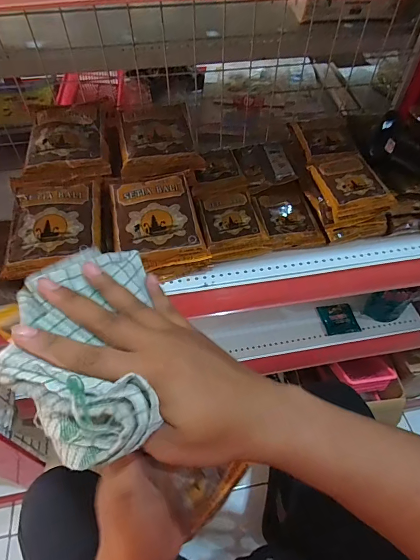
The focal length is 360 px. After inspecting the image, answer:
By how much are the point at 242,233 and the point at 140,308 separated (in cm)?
30.2

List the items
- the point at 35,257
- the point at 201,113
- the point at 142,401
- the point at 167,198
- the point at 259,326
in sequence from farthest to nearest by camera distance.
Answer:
the point at 201,113
the point at 259,326
the point at 167,198
the point at 35,257
the point at 142,401

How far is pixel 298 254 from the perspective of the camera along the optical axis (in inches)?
22.00

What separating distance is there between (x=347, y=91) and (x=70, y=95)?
0.660m

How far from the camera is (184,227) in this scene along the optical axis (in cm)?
51.9

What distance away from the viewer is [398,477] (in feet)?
0.819

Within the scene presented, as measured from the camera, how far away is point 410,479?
25.2 centimetres

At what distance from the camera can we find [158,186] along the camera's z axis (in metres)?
0.550

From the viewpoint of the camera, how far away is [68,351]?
0.227 metres

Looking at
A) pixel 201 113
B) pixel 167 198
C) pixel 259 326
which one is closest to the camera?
pixel 167 198

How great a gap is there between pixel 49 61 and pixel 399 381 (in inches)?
40.96

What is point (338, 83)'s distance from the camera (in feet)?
2.959

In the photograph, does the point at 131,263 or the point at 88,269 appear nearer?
the point at 88,269

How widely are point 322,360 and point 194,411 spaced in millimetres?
597

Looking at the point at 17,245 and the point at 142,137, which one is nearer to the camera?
the point at 17,245

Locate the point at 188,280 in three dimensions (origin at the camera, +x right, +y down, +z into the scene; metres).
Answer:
(-0.032, 0.000, 0.537)

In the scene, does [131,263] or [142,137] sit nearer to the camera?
[131,263]

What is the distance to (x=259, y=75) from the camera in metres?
0.941

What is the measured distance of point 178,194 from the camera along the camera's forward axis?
54.4cm

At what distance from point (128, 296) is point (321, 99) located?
826 mm

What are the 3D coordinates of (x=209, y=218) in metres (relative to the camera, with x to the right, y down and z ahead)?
(-0.001, -0.098, 0.564)

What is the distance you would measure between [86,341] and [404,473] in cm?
24.1

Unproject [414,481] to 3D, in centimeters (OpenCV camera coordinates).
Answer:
(14.4, 14.2, 25.3)
